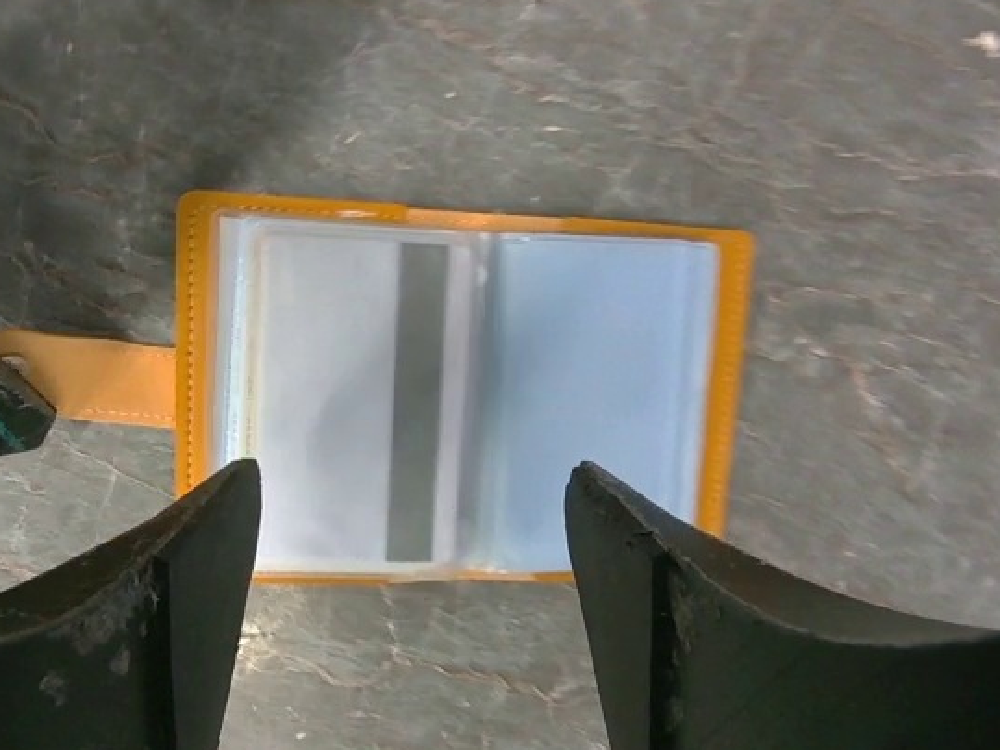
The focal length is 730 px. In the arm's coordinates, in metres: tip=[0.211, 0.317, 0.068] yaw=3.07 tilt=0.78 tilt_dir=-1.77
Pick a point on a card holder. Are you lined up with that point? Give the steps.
Card holder: at (462, 400)
Going straight down, the gripper lands at: (388, 437)
Error right in the image ≈ 0.020 m
Error up in the image ≈ 0.009 m
Image right, in the arm's axes = (cos(yaw), sin(yaw)) = (cos(3.07), sin(3.07)) = (-0.997, 0.072)
Image up, in the arm's axes = (-sin(yaw), cos(yaw)) = (-0.072, -0.997)
Move = error right · image right + error up · image up = 0.020 · (-0.997, 0.072) + 0.009 · (-0.072, -0.997) = (-0.021, -0.008) m
Goal = tip + move = (0.211, 0.317) + (-0.021, -0.008) = (0.190, 0.309) m
Length of the move = √((-0.021)² + (-0.008)²) = 0.022 m
Lined up (within 0.02 m)? 0.022 ≥ 0.02, so no
